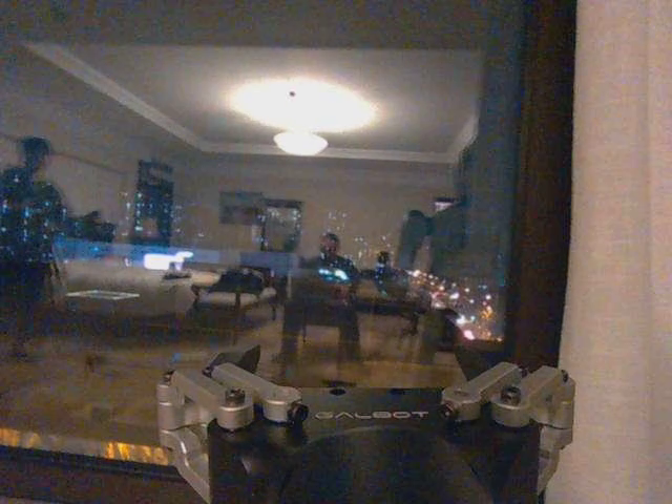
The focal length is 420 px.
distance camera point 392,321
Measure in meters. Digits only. 0.807
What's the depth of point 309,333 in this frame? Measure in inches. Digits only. 32.7
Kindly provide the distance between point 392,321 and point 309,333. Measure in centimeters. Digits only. 16.7
